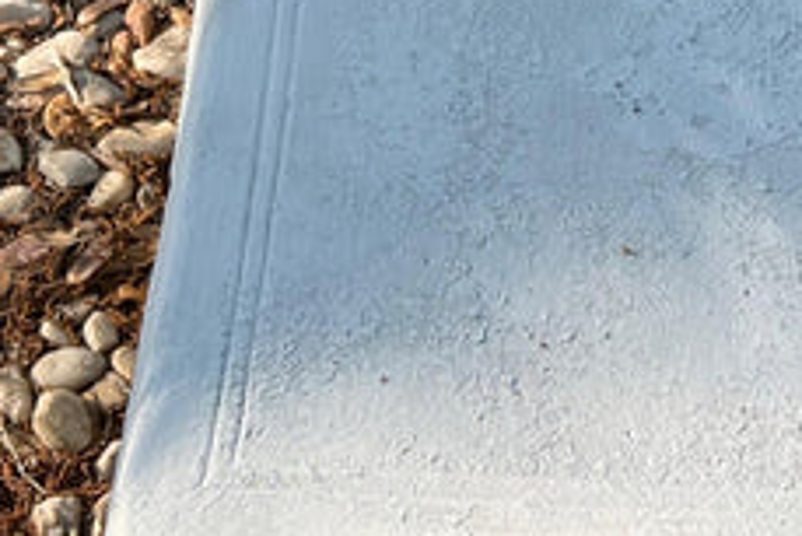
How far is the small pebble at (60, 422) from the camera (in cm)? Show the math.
Edges: (63, 388), (63, 455)
Real size ≈ 7.1 cm
Apparent size = 455 − 388 = 67 px
Focal length ≈ 2180 px
Depth = focal length × real size ÷ apparent size = 2180 × 7.1 ÷ 67 = 231.0 cm
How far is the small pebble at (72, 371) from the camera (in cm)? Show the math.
Edges: (32, 366), (105, 368)
Real size ≈ 7.8 cm
Apparent size = √((105 − 32)² + (368 − 366)²) = 73 px
Depth = focal length × real size ÷ apparent size = 2180 × 7.8 ÷ 73 = 232.9 cm
